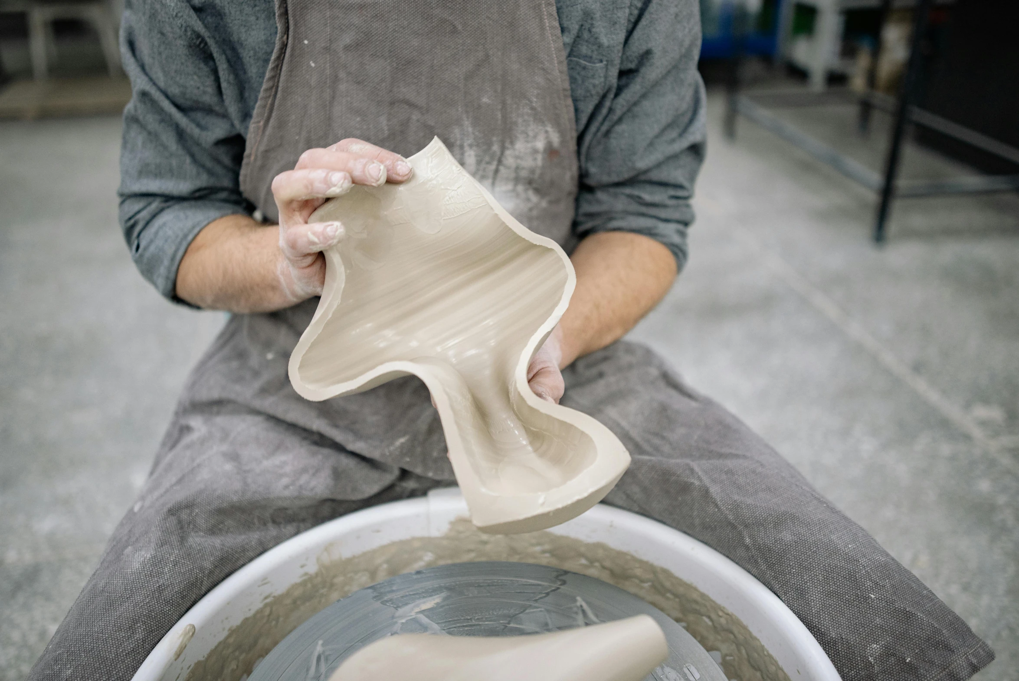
Query: is the shirt cuff located at (167,235) thinner than 5cm across
Return a boolean.
Result: False
Query: Any idea how wide the white clay vessel located at (457,339) is?
Result: 20.1cm
Query: Where along the depth axis is the shirt cuff located at (167,235), counting from the camera?
Result: 82.0cm
Query: Looking at this photo, what's the depth of the white clay vessel located at (457,339)?
Result: 71.7cm
Query: The white clay vessel located at (457,339) is how far from the shirt cuff located at (167,235)?
Result: 27.4cm
